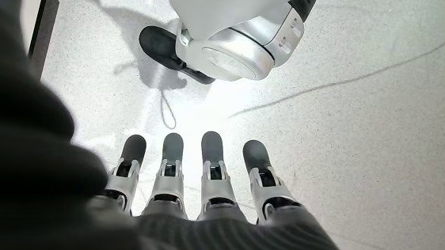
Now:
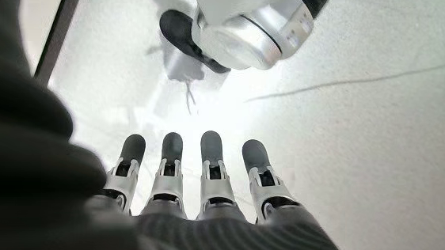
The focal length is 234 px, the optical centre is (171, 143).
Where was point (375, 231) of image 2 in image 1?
[382, 218]
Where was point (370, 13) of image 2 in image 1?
[343, 6]
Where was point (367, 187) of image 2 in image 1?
[367, 176]
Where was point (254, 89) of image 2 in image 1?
[242, 95]
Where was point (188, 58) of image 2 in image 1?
[172, 73]
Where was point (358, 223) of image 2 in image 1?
[364, 213]
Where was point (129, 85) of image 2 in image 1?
[116, 107]
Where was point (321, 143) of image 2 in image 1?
[316, 139]
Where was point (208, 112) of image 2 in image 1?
[200, 124]
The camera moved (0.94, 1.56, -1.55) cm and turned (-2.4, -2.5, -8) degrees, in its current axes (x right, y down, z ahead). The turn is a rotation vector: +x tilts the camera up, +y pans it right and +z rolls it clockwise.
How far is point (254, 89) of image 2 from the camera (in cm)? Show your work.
In image 1: (242, 95)
Lens distortion: small
With the camera's turn undone = (242, 95) rotated by (2.4, 2.5, 8) degrees = (261, 95)
Disparity in x = 261 - 254 = 7 px, too small to triangulate
Estimated depth ~ 51.6 cm
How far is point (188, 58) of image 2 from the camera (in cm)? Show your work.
In image 1: (172, 73)
Lens distortion: small
With the camera's turn undone = (172, 73) rotated by (2.4, 2.5, 8) degrees = (193, 64)
Disparity in y = 64 - 58 = 6 px, too small to triangulate
Estimated depth ~ 51.7 cm
